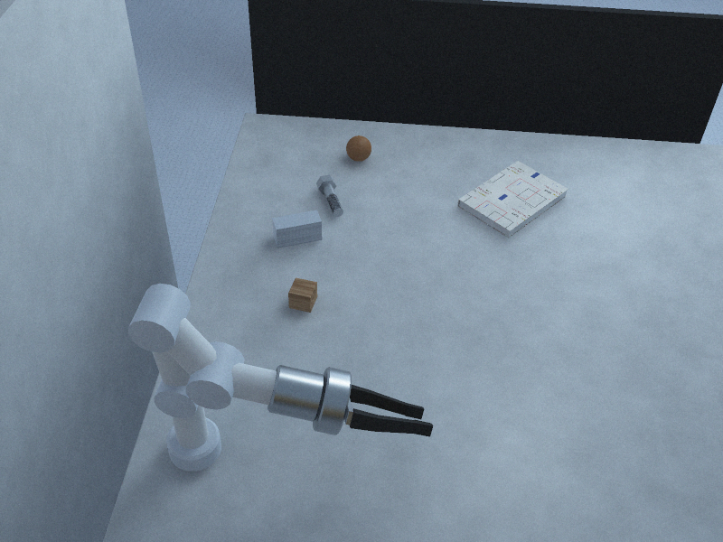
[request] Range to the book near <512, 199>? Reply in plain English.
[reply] From the lens, the book near <512, 199> is about 5.1 feet away.
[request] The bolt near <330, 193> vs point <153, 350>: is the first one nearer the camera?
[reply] no
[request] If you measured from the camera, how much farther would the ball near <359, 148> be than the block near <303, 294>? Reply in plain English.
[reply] Taking the block near <303, 294> as the reference, the ball near <359, 148> is farther away by 0.9 feet.
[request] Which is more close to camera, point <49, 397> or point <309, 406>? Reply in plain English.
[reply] From the camera's viewpoint, the closer of point <49, 397> and point <309, 406> is point <309, 406>.
